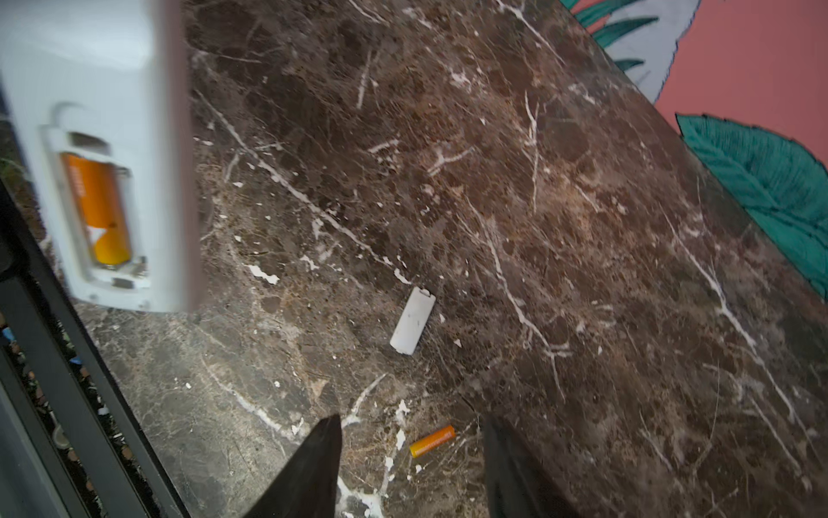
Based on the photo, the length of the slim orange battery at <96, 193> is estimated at 40 mm.
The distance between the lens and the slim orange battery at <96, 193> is 108 mm.
